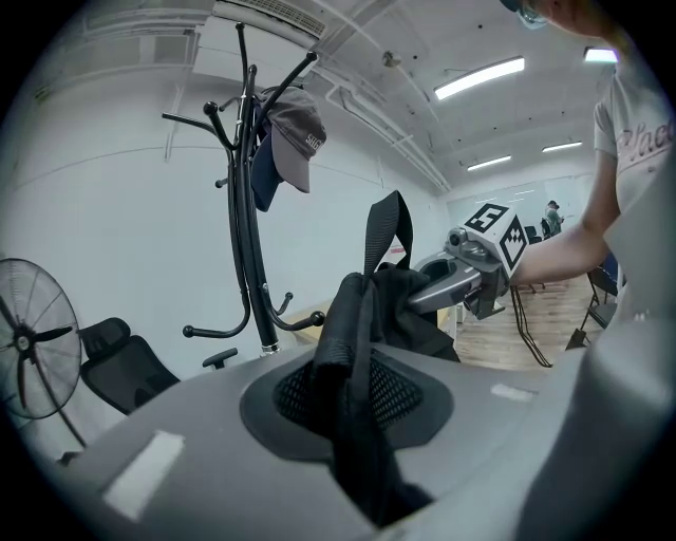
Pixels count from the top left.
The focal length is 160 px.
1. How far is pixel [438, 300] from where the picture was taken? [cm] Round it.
17
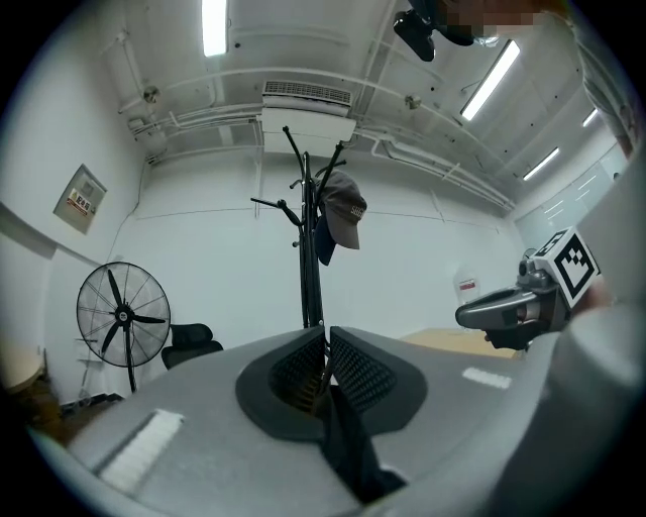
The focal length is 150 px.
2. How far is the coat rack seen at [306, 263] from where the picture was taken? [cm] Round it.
39
